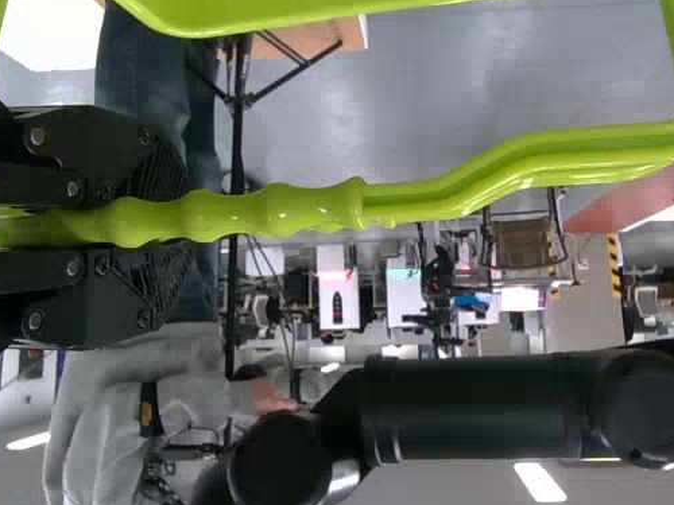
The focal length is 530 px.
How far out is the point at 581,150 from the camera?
163 mm

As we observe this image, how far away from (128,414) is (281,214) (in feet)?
3.921

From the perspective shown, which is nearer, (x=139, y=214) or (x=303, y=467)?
(x=139, y=214)

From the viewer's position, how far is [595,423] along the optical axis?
361mm

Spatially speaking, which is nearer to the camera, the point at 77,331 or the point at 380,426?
the point at 77,331

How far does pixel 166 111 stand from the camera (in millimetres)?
1244

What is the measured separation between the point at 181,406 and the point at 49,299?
112.7cm

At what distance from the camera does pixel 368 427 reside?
411mm

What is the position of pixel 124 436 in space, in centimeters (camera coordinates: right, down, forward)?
(-46.5, 40.6, 121.5)

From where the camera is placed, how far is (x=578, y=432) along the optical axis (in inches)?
14.61

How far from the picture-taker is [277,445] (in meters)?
0.419

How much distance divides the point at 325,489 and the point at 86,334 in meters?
0.287

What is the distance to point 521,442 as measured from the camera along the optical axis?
1.260 feet

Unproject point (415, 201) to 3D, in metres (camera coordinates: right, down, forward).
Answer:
(0.027, -0.017, 0.176)

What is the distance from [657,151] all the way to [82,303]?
0.187m

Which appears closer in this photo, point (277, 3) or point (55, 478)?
point (277, 3)

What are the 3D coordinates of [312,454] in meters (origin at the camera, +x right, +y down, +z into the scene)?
(-0.018, 0.153, 0.409)

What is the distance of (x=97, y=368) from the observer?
125.4 centimetres

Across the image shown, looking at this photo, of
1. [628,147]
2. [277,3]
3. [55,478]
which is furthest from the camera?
[55,478]

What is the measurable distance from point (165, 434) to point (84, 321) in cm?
114.1

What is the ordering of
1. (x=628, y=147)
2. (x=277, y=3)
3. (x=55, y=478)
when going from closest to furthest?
(x=628, y=147) → (x=277, y=3) → (x=55, y=478)

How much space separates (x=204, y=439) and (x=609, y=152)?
1.194 metres

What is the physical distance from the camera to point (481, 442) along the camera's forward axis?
0.392 meters
